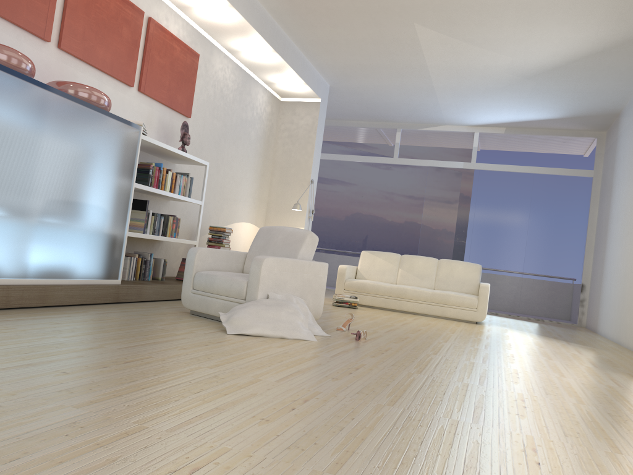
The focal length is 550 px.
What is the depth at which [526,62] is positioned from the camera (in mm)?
7362

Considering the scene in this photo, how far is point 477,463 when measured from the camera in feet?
5.87

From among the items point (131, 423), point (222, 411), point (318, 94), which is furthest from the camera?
point (318, 94)

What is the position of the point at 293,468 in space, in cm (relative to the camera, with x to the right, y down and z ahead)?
(-7, 65, 155)

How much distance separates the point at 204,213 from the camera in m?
7.31

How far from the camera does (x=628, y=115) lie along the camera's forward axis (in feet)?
26.9

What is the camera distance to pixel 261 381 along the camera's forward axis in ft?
8.32

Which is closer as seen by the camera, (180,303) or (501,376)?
(501,376)

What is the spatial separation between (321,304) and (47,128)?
100 inches

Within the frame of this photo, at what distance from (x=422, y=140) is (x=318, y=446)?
10.9 meters

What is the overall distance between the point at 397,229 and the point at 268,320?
1324cm

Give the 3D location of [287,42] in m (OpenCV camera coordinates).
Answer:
(-0.40, -2.67, 7.50)

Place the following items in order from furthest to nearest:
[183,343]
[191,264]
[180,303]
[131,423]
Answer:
[180,303], [191,264], [183,343], [131,423]

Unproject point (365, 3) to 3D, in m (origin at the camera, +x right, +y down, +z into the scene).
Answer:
(0.56, -2.69, 6.29)

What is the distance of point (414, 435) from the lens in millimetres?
2005

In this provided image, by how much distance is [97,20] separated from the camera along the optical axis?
16.6ft

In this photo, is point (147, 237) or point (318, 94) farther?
point (318, 94)

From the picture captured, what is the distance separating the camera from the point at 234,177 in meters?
8.00

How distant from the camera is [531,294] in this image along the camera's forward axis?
10.2m

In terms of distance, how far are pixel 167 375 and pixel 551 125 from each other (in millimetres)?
9502

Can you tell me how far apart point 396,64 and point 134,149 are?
4.64 metres

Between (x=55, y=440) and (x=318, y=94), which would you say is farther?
(x=318, y=94)

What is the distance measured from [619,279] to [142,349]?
693 centimetres
